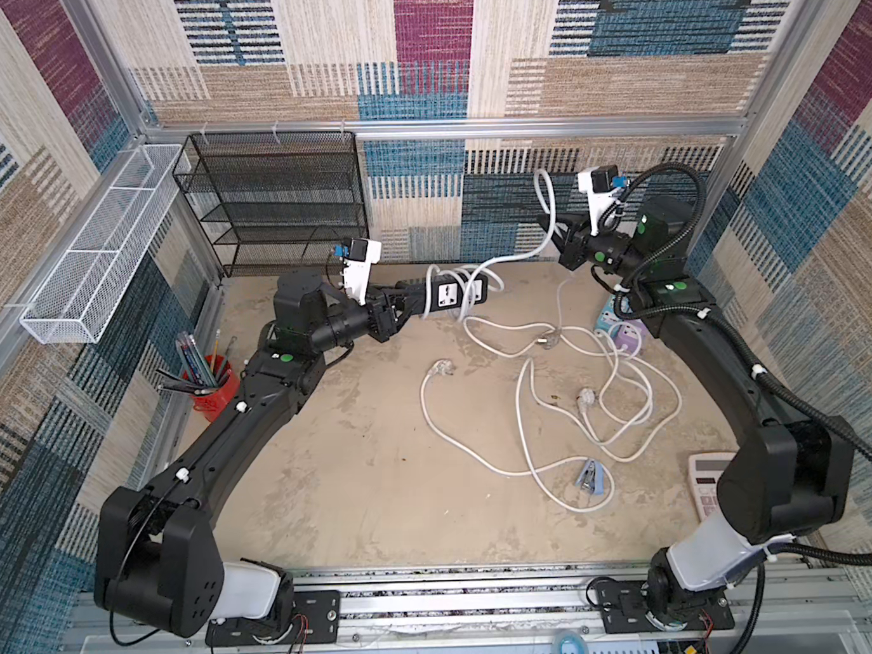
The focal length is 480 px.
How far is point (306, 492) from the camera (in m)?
0.88
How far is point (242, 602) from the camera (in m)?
0.57
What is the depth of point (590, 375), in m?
1.03
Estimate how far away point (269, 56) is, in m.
0.85
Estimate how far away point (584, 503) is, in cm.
86.0
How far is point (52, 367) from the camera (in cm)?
72.8
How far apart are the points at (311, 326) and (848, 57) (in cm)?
91.2
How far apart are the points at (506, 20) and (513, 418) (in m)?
0.70
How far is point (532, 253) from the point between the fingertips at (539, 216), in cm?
9.3
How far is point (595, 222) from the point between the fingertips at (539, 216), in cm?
11.1
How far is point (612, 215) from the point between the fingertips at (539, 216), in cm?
12.7
